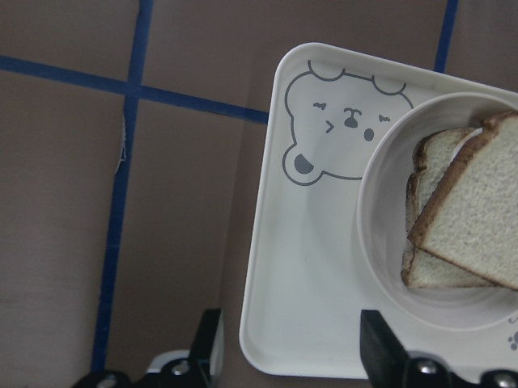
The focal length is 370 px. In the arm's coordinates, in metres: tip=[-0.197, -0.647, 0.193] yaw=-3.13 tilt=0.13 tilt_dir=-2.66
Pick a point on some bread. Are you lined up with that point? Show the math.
Bread: at (466, 225)
Spot straight below the gripper: (256, 257)
Error right in the picture ≈ 0.153 m
Error up in the picture ≈ 0.027 m
Picture right, in the arm's axes = (cos(yaw), sin(yaw)) = (cos(-3.13), sin(-3.13)) = (-1.000, -0.012)
Picture up, in the arm's axes = (-sin(yaw), cos(yaw)) = (0.012, -1.000)
Move = error right · picture right + error up · picture up = 0.153 · (-1.000, -0.012) + 0.027 · (0.012, -1.000) = (-0.153, -0.029) m
Target = tip + move = (-0.197, -0.647) + (-0.153, -0.029) = (-0.350, -0.676) m
Length of the move = √((-0.153)² + (-0.029)²) = 0.156 m
Lined up (within 0.02 m)? 0.156 ≥ 0.02, so no
